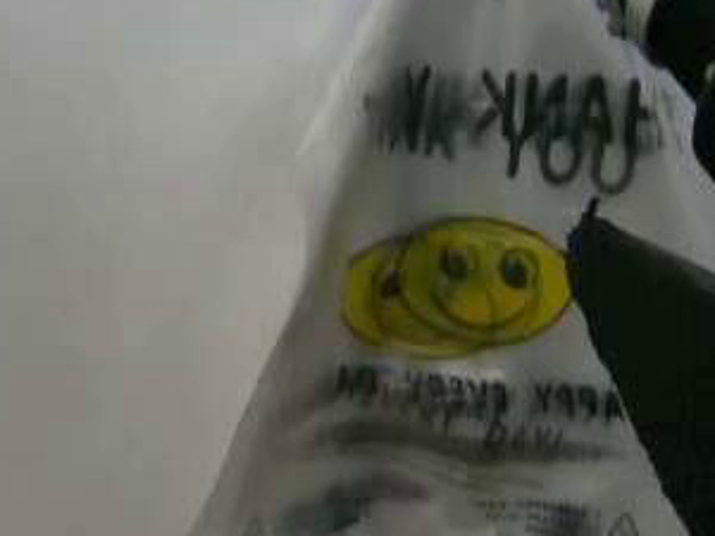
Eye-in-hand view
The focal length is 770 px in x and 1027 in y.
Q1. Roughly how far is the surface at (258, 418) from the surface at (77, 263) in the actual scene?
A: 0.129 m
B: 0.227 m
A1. A: 0.129 m

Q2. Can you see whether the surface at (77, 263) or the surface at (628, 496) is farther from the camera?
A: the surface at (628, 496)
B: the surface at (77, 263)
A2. A: the surface at (628, 496)

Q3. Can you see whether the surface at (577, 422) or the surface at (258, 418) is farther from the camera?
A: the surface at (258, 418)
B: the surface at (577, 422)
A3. B: the surface at (577, 422)

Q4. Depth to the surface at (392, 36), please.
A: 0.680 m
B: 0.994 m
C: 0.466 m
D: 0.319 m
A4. C: 0.466 m

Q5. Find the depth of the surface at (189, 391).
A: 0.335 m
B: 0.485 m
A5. B: 0.485 m

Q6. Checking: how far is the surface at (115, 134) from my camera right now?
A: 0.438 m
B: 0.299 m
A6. A: 0.438 m

